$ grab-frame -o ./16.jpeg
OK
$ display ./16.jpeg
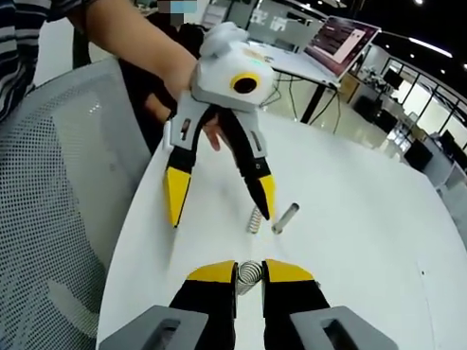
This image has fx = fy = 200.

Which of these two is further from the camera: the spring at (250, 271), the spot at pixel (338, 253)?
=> spot at pixel (338, 253)
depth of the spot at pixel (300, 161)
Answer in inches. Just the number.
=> 16.7
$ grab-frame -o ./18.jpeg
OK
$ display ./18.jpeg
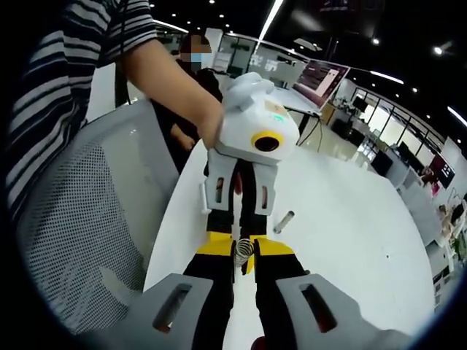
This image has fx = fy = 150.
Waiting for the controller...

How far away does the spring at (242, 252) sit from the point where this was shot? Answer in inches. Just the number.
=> 4.6
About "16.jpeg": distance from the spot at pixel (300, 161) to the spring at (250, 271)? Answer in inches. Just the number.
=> 13.8
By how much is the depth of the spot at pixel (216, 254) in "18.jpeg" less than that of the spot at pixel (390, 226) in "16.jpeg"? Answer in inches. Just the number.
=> 10.5
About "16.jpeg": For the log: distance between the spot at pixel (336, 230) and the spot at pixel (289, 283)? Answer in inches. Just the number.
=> 10.8
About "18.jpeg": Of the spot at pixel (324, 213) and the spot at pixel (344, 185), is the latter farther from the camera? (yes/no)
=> Yes.
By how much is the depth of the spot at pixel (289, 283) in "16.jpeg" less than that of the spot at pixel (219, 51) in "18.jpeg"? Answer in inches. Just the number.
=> 142.6
